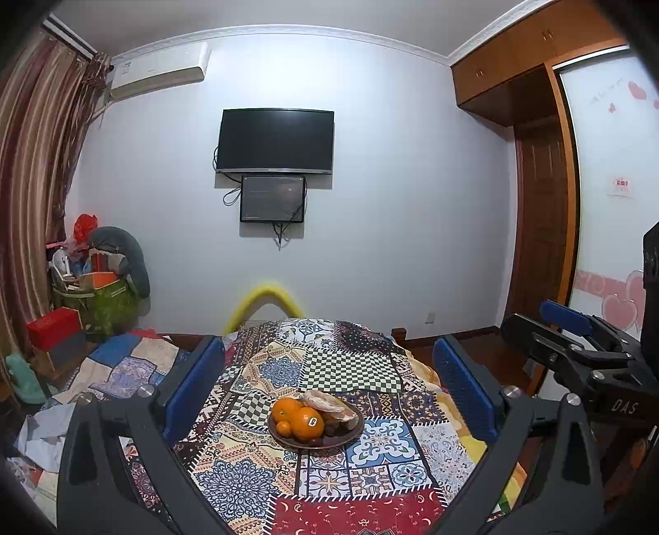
| pixel (344, 125) distance to camera (m) | 1.5 |
| pixel (128, 170) camera distance (m) | 1.3 |
| pixel (494, 115) camera range (m) | 1.6 |
